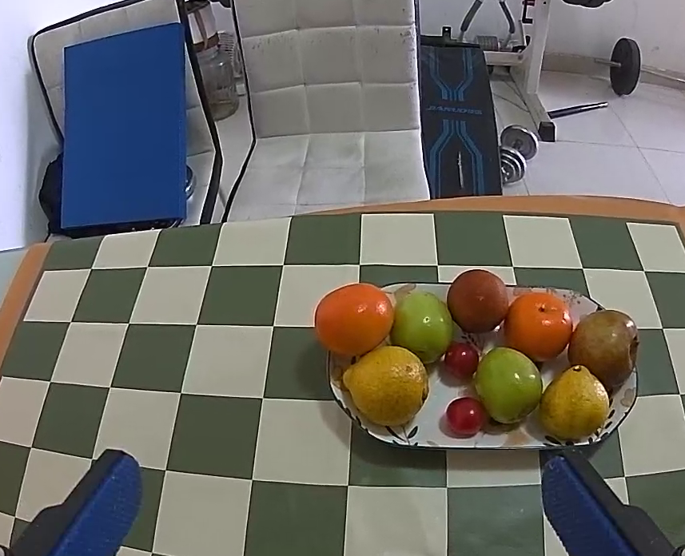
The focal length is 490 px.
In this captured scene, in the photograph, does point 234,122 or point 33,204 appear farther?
point 234,122

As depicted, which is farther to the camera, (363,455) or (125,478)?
(363,455)

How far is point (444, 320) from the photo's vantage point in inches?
15.89

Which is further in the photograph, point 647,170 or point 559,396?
point 647,170

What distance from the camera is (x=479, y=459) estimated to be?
376mm

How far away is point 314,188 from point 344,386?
70.8 cm

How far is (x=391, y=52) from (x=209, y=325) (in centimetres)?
79.7

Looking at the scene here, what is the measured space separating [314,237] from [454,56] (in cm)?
159.3

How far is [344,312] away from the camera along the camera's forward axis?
0.38 metres

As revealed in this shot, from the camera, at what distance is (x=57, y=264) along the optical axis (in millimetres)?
556

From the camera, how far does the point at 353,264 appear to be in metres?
0.51

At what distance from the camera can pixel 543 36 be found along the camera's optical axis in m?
1.73

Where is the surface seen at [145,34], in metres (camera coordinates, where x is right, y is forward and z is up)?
(-0.420, 0.907, 0.533)

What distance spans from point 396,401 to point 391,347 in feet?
0.15

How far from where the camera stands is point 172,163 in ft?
3.18

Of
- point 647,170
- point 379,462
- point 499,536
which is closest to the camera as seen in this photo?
point 499,536

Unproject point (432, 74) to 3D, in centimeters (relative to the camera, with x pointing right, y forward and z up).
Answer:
(34.3, 173.9, 77.9)

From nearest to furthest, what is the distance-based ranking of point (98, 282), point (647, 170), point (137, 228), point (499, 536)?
point (499, 536)
point (98, 282)
point (137, 228)
point (647, 170)

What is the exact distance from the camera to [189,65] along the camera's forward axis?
39.68 inches

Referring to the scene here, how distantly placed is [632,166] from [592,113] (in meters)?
0.37

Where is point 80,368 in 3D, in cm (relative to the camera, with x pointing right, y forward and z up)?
(-27.7, 45.8, -9.2)

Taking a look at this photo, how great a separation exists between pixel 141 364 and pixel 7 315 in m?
0.23

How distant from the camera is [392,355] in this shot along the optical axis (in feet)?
1.21
